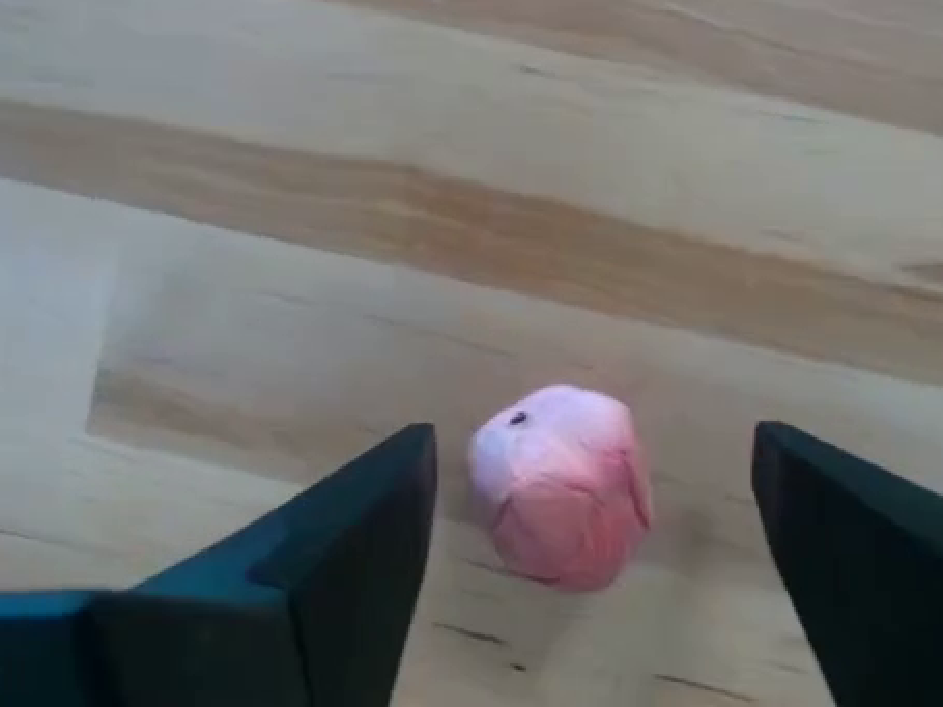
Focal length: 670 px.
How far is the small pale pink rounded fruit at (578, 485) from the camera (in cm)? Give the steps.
Real span ≈ 2.5 cm
Opposite edges: (488, 513), (643, 466)
Span in pixels = sqrt((643 - 488)^2 + (513 - 466)^2) = 162 px
Distance = focal length * real span / span in pixels = 670 * 2.5 / 162 = 10.3 cm
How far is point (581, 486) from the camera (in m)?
0.10
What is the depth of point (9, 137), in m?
0.12
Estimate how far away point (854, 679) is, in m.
0.08
